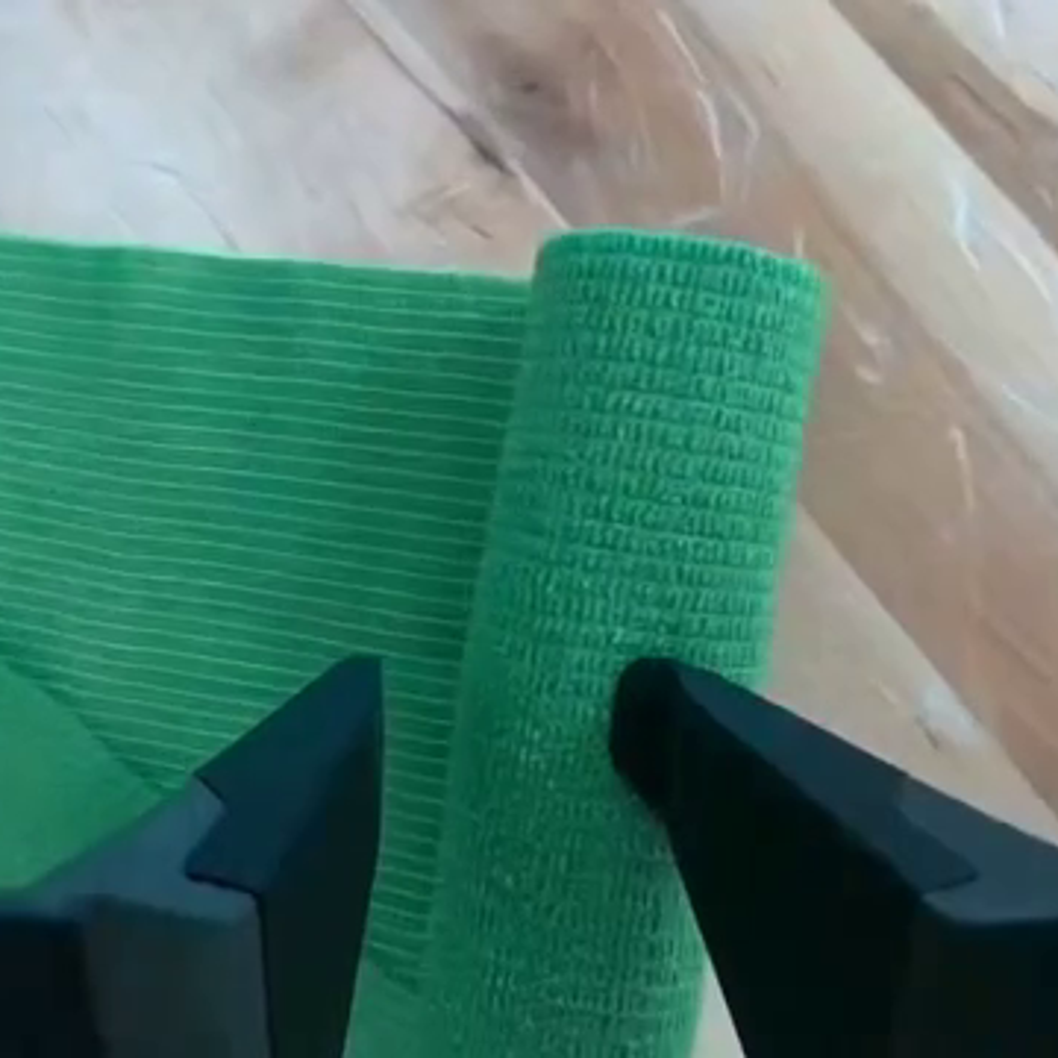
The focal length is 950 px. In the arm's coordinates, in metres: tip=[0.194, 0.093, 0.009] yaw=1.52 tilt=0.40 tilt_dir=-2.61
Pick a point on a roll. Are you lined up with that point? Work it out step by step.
Roll: pixel (612, 615)
Spot straight below the gripper: (531, 693)
Gap right in the picture ≈ 0.009 m
Gap up in the picture ≈ 0.009 m
Picture right, in the arm's axes = (cos(yaw), sin(yaw)) = (cos(1.52), sin(1.52)) = (0.051, 0.999)
Picture up, in the arm's axes = (-sin(yaw), cos(yaw)) = (-0.999, 0.051)
Move = gap right · picture right + gap up · picture up = 0.009 · (0.051, 0.999) + 0.009 · (-0.999, 0.051) = (-0.009, 0.009) m
Goal = tip + move = (0.194, 0.093) + (-0.009, 0.009) = (0.185, 0.102) m
Distance to move = √((-0.009)² + 0.009²) = 0.013 m
Lined up (within 0.02 m)? 0.013 < 0.02, so yes
